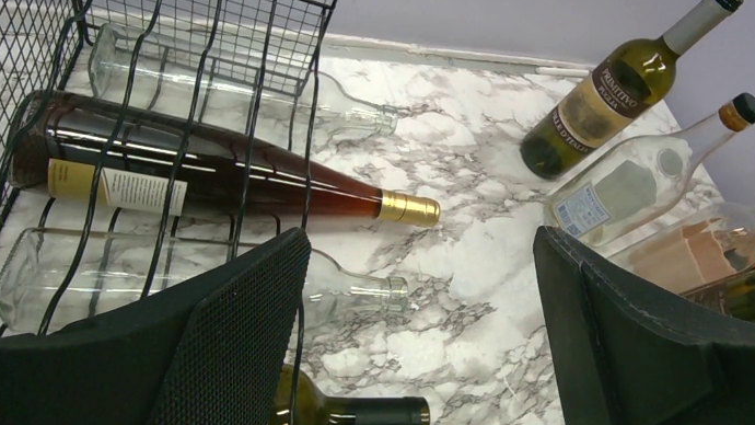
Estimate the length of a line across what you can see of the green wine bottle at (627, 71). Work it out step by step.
Physical size ≈ 7.0 cm
Endpoints: (612, 52), (653, 104)
Size in the image = sqrt((653 - 612)^2 + (104 - 52)^2) = 66 px
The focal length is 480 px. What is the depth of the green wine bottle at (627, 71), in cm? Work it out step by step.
Depth = focal length * physical size / size in the image = 480 * 7.0 / 66 = 50.9 cm
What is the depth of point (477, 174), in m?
0.575
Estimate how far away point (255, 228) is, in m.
0.408
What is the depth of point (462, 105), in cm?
62.6
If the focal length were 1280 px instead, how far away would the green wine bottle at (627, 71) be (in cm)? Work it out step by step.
Depth = focal length * physical size / size in the image = 1280 * 7.0 / 66 = 135.8 cm
